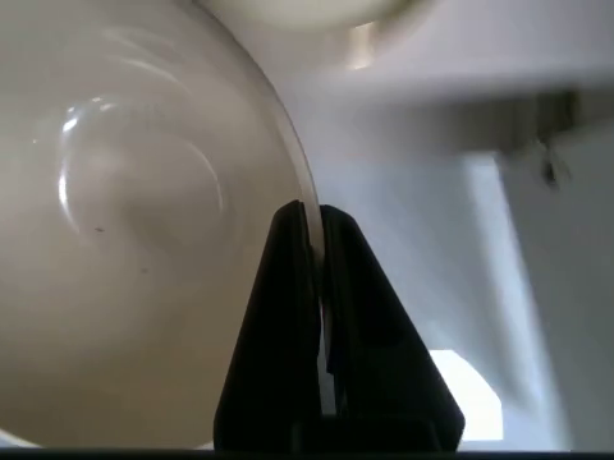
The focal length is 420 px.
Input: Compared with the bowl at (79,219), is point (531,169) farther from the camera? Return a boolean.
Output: true
